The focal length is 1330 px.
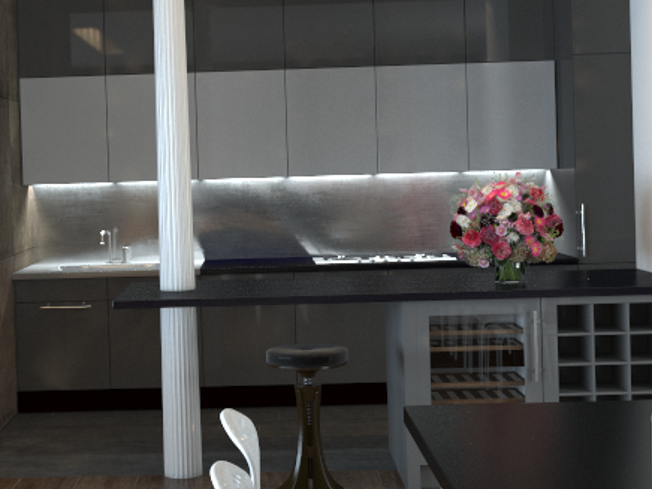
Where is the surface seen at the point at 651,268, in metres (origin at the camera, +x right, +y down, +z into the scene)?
(1.66, 0.12, 7.02)

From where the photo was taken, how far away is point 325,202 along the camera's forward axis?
30.3ft

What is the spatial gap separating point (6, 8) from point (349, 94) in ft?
7.61

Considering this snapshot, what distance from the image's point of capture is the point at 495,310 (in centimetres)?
630

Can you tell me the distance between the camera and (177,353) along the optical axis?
6.60 m

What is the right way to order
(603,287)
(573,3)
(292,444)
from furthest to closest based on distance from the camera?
(573,3), (292,444), (603,287)

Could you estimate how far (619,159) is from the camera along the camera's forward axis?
853 cm

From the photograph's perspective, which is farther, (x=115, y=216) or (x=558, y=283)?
(x=115, y=216)

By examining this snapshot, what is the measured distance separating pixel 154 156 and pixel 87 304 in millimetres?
1113

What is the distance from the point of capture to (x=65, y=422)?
26.7 feet

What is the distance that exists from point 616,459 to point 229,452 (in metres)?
3.84

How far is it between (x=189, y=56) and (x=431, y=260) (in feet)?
6.86

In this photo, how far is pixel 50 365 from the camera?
8.42 meters

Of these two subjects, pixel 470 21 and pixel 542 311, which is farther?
pixel 470 21

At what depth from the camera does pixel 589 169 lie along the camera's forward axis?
852 centimetres

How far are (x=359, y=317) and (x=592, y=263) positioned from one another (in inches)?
59.4

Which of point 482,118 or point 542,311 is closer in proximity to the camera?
point 542,311

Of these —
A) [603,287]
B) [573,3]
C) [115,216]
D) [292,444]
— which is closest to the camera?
[603,287]

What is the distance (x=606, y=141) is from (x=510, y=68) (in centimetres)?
83

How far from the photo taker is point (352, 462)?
694 cm

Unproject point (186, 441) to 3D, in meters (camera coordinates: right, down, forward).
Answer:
(-0.70, 0.98, 6.62)

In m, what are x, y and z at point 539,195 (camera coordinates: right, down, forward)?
(1.03, -0.24, 6.57)

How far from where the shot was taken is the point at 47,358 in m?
8.41
